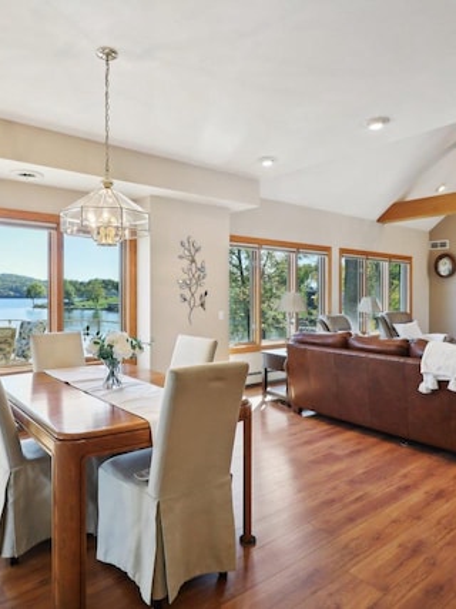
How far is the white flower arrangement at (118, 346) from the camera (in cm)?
273.2
